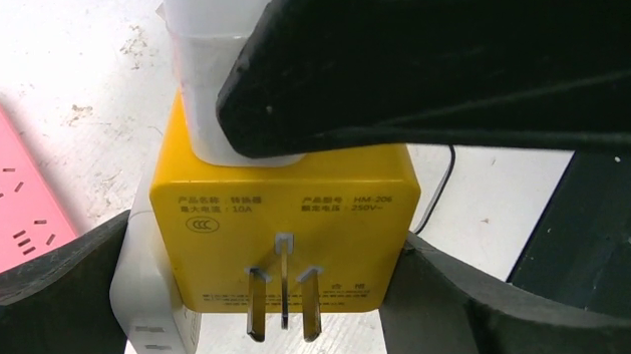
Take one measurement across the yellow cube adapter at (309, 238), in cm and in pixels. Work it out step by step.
Physical size ~ 6.1 cm
Endpoints: (152, 205), (397, 257)
Size in the image = sqrt((397 - 152)**2 + (257 - 205)**2) = 250 px
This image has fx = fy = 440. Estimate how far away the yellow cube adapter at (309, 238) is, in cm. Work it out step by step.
Depth = focal length * physical size / size in the image = 440 * 6.1 / 250 = 10.7 cm
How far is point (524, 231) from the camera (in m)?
0.353
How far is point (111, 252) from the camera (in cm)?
11.8
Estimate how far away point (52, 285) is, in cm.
8.8
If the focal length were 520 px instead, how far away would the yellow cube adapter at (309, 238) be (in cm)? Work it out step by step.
Depth = focal length * physical size / size in the image = 520 * 6.1 / 250 = 12.7 cm
